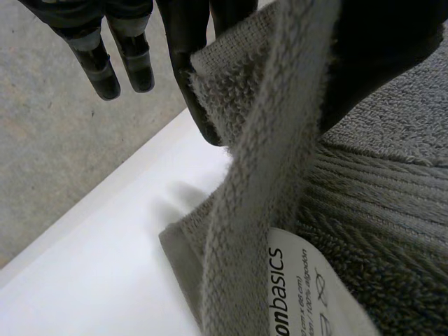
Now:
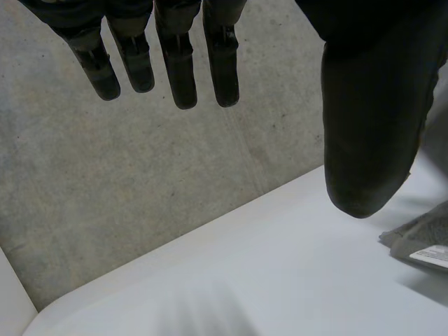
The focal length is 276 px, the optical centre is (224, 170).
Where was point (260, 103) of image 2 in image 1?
out of view
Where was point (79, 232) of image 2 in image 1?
out of view
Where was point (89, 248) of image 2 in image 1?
[0, 212]
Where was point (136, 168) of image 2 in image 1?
[25, 88]
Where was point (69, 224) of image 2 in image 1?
out of view
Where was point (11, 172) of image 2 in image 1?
out of view
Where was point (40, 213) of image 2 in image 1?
out of view
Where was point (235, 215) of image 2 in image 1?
[181, 119]
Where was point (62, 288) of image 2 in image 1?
out of view
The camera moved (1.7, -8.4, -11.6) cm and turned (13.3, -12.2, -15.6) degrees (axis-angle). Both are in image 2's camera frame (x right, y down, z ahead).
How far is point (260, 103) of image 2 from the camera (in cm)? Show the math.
Match in image 1: out of view, so can't triangulate
Depth by eye ≈ 70.6 cm
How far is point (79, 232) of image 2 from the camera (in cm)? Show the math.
Match in image 1: out of view, so can't triangulate
Depth by eye ≈ 60.4 cm
